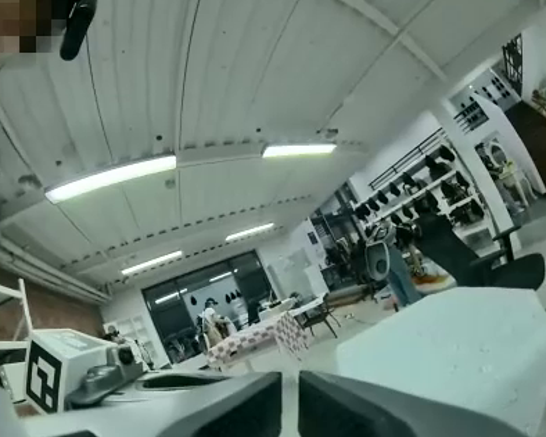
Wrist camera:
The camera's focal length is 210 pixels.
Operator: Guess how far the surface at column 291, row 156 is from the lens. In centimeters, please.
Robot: 349.8 centimeters
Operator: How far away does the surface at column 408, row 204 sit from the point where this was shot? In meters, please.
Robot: 2.997 meters
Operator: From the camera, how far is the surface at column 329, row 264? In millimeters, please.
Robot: 6326 millimeters
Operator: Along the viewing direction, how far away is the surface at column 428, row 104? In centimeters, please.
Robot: 279.6 centimeters
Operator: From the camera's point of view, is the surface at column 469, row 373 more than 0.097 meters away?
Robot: yes
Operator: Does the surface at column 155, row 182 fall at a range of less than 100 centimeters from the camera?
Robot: no
